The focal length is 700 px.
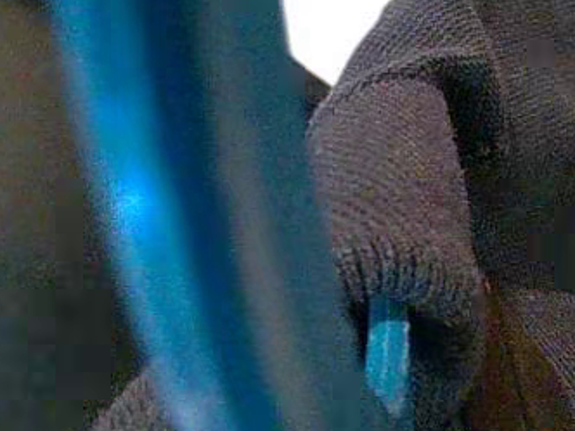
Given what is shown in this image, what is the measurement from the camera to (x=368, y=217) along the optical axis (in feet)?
0.227

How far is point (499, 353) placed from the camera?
0.072 meters

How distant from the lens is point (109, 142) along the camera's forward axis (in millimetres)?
57

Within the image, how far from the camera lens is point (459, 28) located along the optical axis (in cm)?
9.7

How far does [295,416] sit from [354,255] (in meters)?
0.016

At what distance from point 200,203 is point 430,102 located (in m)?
0.041

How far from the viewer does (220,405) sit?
0.193 ft

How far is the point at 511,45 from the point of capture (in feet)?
0.375

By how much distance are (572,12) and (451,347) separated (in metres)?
0.080

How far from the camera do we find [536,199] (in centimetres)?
11.1

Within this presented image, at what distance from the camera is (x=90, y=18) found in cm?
5.5

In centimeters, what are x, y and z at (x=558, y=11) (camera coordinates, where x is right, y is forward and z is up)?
(4.9, 12.0, 3.7)

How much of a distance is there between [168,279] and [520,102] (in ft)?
0.238

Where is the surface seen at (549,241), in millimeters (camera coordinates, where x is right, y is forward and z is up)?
(44, 114, -4)

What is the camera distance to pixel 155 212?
5.7 cm

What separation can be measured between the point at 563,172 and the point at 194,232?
0.252ft

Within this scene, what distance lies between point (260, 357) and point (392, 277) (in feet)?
0.053

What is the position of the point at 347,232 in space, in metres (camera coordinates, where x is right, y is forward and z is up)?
(0.006, 0.068, -0.002)
